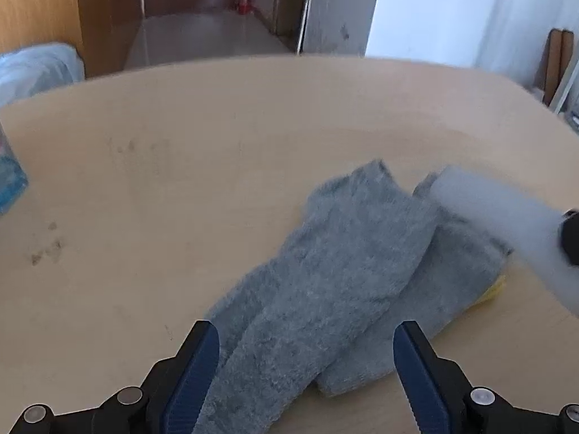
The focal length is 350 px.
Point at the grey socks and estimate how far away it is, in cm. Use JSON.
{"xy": [336, 289], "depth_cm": 15.3}
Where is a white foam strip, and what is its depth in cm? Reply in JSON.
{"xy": [505, 233], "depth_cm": 12.0}
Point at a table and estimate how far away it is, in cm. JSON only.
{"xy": [201, 159], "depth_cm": 23.8}
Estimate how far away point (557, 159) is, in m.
0.33
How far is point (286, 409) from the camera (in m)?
0.14
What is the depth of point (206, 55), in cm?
220.5
